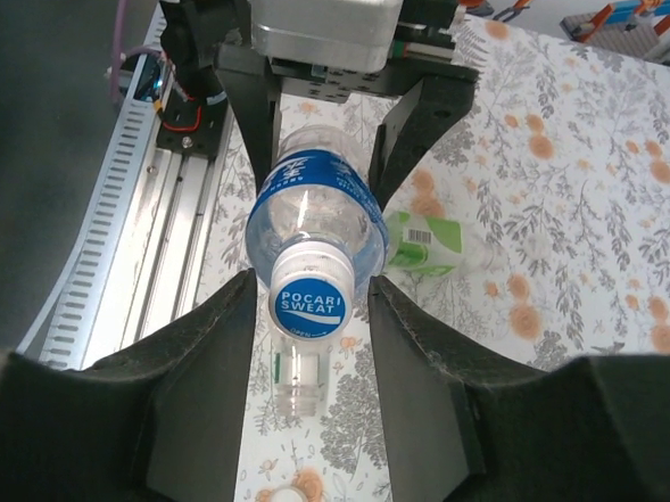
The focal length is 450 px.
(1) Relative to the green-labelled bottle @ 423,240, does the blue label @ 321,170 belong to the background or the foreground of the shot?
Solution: The foreground
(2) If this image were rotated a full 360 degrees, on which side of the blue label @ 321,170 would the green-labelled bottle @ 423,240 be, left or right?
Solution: Right
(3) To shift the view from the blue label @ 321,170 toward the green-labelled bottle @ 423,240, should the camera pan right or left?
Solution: Right
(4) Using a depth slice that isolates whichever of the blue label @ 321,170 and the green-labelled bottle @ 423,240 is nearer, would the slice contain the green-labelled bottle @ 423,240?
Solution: No
